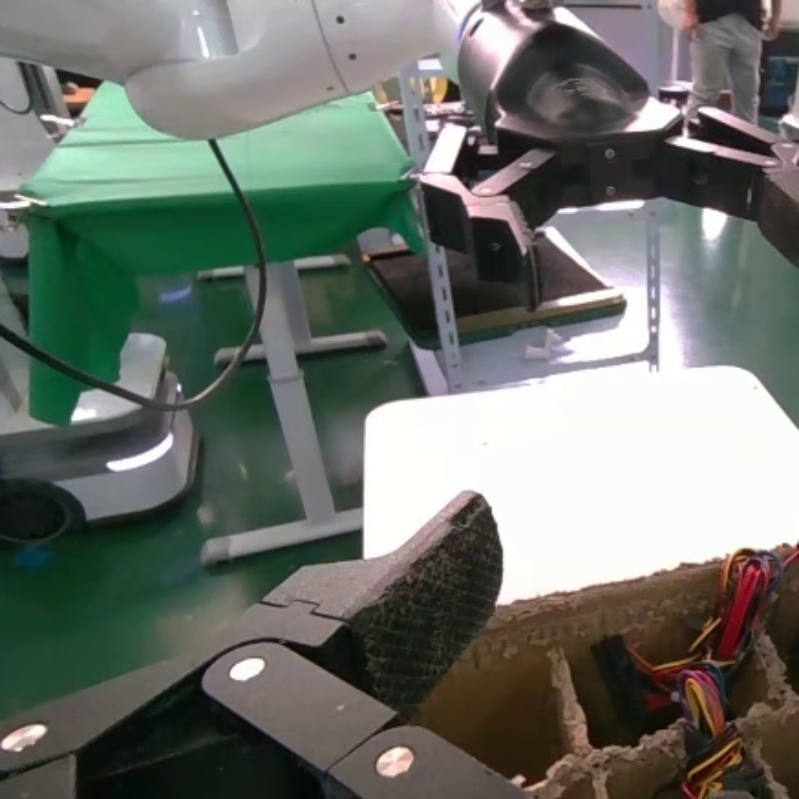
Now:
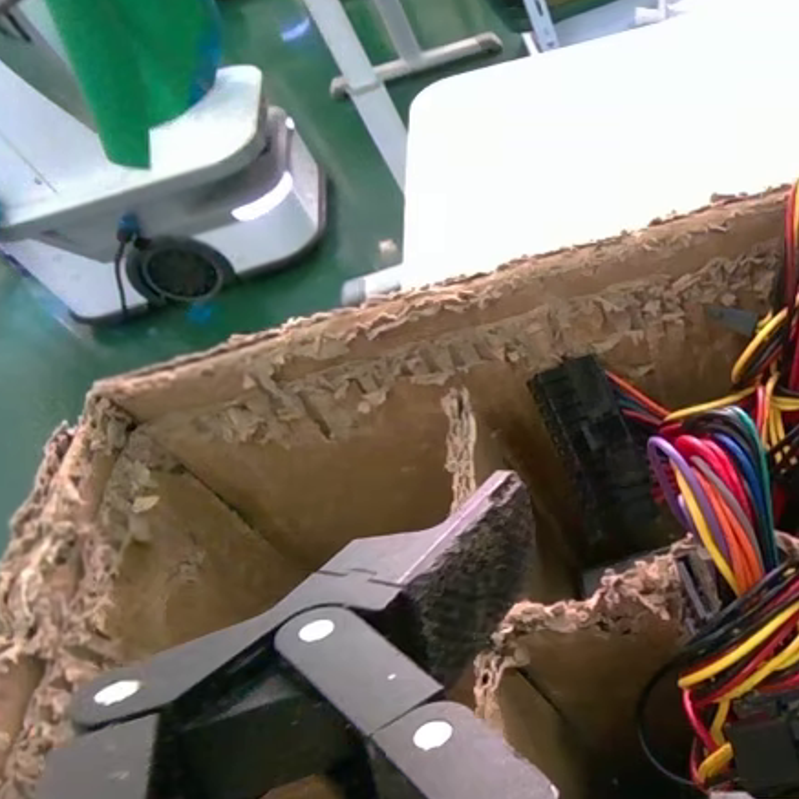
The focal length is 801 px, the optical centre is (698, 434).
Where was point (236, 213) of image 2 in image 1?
[112, 465]
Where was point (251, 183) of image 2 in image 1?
[133, 439]
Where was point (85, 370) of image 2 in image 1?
out of view
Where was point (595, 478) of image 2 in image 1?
[621, 696]
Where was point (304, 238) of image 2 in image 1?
[170, 493]
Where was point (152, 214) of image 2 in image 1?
[17, 458]
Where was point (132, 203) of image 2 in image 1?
[0, 447]
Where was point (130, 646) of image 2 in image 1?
hidden
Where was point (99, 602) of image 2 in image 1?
hidden
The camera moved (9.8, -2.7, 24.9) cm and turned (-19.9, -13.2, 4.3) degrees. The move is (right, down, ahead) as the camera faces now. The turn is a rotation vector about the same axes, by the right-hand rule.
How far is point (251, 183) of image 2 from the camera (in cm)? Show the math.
Same point in image 1: (133, 439)
Lens distortion: small
Corrected for the turn = (133, 439) rotated by (19.9, 13.2, -4.3) degrees = (348, 200)
Disparity in x = 348 - 251 = 97 px
Pixels from centre = 348 - 698 = -350 px
Depth = (focal length * move right - pixels from centre * move ahead) / disparity = (801 * 9.8 - (-350) * 24.9) / 97 = (7849.8 - (-8715)) / 97 = 16564.8 / 97 = 170.8 cm
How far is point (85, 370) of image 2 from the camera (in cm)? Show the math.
Same point in image 1: out of view, so can't triangulate
Depth ≈ 182.0 cm
